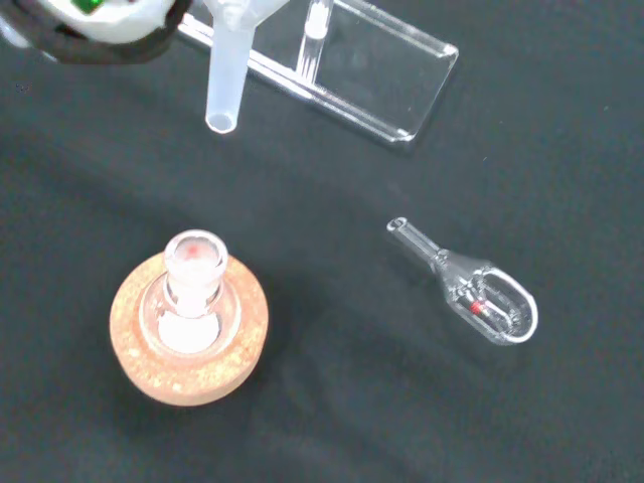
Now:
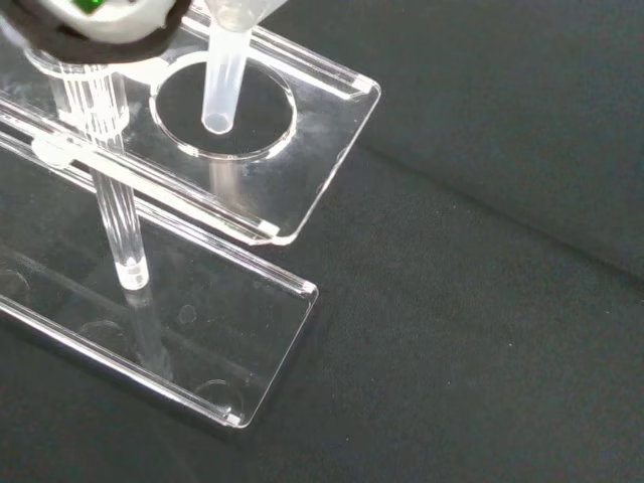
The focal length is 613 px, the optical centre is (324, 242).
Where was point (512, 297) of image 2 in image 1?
[610, 73]
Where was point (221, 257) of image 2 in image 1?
[374, 24]
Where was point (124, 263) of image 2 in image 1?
[318, 5]
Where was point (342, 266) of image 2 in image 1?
[473, 39]
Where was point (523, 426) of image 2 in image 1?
[621, 160]
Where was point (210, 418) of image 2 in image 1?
[381, 135]
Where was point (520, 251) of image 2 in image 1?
[615, 41]
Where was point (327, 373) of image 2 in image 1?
[468, 113]
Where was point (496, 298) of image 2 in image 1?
[597, 72]
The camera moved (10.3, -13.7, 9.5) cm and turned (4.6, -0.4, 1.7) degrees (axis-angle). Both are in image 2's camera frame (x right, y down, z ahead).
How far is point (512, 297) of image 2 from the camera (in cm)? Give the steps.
Same point in image 1: (610, 73)
Lens distortion: small
Corrected for the turn = (610, 73) rotated by (-4.6, 0.4, -1.7) degrees = (605, 116)
Parallax in y = 116 - 297 = -181 px
Pixels from centre = 116 - 242 = -126 px
Depth = (focal length * move down - pixels from centre * move ahead) / parallax = (613 * (-13.7) - (-126) * 9.5) / (-181) = (-8398.1 - (-1197)) / (-181) = -7201.1 / (-181) = 39.8 cm
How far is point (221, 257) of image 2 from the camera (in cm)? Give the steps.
Same point in image 1: (374, 24)
Lens distortion: small
Corrected for the turn = (374, 24) rotated by (-4.6, 0.4, -1.7) degrees = (371, 77)
Parallax in y = 77 - 257 = -180 px
Pixels from centre = 77 - 242 = -165 px
Depth = (focal length * move down - pixels from centre * move ahead) / parallax = (613 * (-13.7) - (-165) * 9.5) / (-180) = (-8398.1 - (-1567.5)) / (-180) = -6830.6 / (-180) = 37.9 cm
